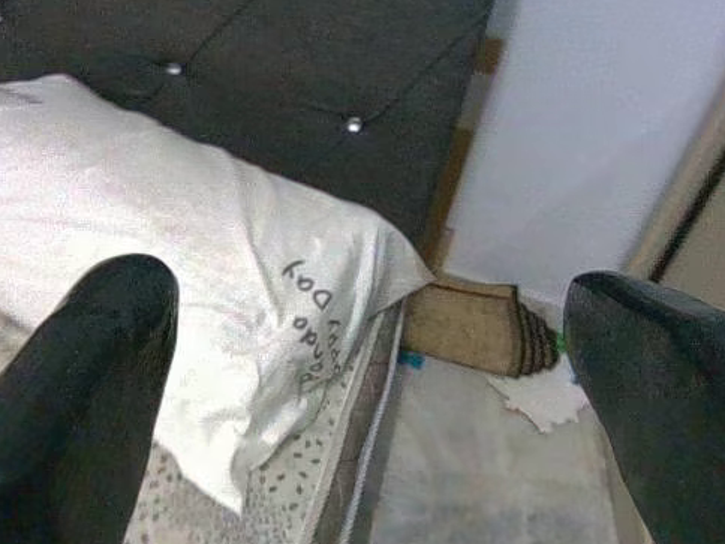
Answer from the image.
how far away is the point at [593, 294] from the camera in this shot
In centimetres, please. 9.7 cm.
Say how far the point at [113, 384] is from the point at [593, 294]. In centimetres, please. 7.1 cm.
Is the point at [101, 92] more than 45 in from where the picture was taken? No.
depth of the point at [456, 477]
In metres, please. 1.029 m.
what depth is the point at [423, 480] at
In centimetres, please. 100.9 cm.
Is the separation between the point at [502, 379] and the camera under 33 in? No.
